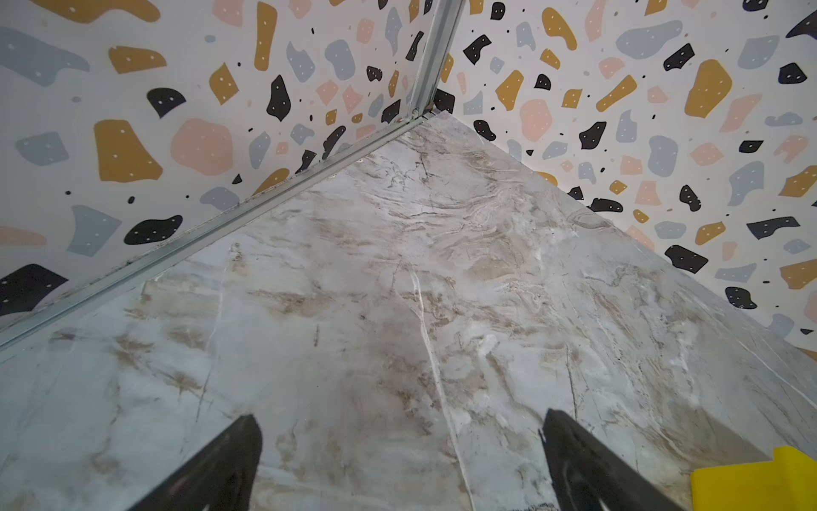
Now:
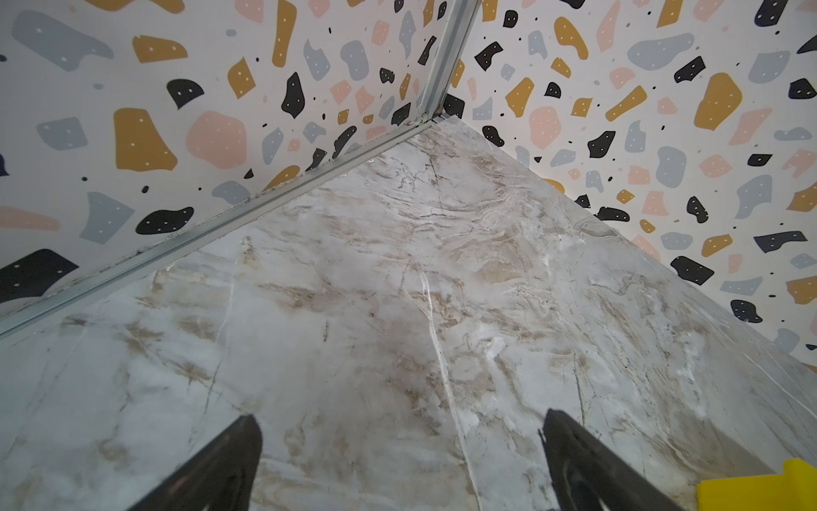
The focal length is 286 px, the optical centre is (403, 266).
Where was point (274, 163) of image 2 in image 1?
[262, 167]
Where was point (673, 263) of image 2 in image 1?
[667, 253]
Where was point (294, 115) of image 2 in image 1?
[280, 118]
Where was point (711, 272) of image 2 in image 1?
[705, 260]
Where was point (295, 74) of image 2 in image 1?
[279, 77]
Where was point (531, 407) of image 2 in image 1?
[524, 403]
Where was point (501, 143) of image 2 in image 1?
[492, 137]
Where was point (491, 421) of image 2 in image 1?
[483, 419]
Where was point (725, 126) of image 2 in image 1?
[716, 113]
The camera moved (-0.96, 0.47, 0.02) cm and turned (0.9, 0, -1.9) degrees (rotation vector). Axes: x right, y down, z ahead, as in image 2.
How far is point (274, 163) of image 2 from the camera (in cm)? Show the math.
Same point in image 1: (262, 167)
Lens distortion: small
Corrected for the turn = (262, 167) rotated by (-0.9, 0, 1.9) degrees = (266, 167)
Parallax in x = 266 − 274 = -8 px, too small to triangulate
Depth ≈ 33.7 cm
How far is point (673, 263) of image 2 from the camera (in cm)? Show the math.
Same point in image 1: (667, 253)
Lens distortion: small
Corrected for the turn = (667, 253) rotated by (-0.9, 0, 1.9) degrees = (667, 266)
Parallax in x = 667 − 673 = -6 px, too small to triangulate
Depth ≈ 48.9 cm
